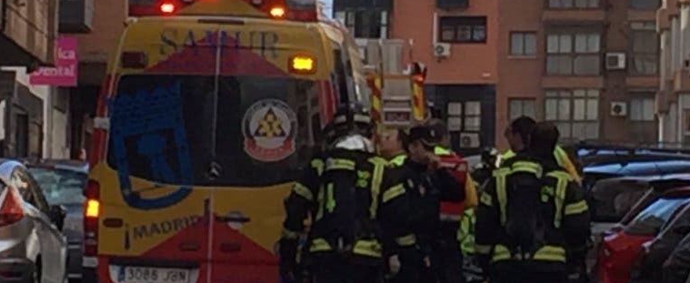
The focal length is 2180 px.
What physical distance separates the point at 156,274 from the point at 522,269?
185 inches

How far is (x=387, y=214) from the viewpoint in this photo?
40.6 ft

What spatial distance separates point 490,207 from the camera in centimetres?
1160

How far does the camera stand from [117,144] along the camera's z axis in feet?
51.0

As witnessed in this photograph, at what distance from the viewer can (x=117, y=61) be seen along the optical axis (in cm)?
1560

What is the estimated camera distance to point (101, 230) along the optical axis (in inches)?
613

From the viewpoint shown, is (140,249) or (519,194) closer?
(519,194)

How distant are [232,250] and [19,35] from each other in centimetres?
1638

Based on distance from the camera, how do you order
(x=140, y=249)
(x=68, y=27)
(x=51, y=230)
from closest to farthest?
(x=140, y=249)
(x=51, y=230)
(x=68, y=27)

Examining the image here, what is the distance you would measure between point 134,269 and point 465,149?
6337 centimetres

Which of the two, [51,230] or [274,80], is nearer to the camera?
[274,80]

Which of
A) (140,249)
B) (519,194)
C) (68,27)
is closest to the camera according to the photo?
(519,194)

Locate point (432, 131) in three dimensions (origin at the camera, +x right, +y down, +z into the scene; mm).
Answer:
(556, -64, 13899)

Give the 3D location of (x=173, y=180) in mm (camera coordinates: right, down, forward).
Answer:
(-1226, 279, 15523)

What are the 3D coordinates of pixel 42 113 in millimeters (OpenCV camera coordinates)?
(-6041, -563, 43349)

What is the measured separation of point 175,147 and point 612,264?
3.19 metres

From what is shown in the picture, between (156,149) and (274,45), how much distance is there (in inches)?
44.2

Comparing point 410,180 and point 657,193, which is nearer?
point 410,180

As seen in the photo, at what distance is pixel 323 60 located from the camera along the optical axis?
613 inches

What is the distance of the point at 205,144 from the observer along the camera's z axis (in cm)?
1554

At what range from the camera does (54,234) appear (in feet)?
63.5

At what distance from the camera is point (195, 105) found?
15590 mm

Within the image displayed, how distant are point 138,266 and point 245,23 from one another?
6.27 feet
